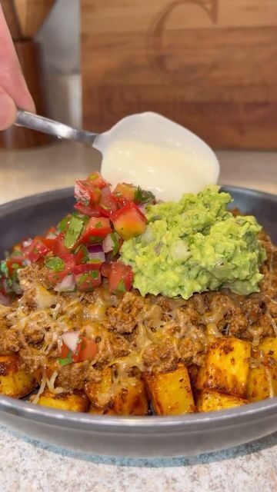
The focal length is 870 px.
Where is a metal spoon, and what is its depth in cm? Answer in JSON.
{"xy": [144, 143], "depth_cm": 49.2}
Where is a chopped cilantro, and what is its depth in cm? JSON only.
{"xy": [73, 231], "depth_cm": 41.1}
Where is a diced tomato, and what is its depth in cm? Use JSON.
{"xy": [128, 221], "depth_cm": 40.3}
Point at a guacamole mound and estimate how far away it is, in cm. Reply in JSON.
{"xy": [196, 248], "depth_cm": 38.1}
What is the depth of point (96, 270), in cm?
40.0
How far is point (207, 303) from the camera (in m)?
0.40
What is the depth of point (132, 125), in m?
0.50
